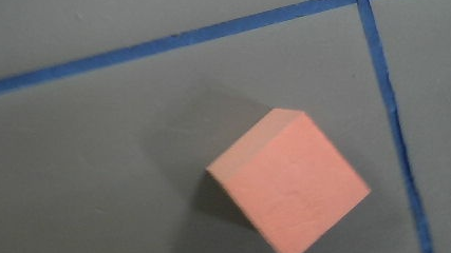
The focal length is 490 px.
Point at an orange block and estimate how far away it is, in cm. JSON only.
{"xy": [287, 178], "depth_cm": 27.4}
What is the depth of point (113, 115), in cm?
32.7
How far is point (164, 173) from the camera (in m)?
0.328
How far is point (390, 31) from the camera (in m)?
0.346
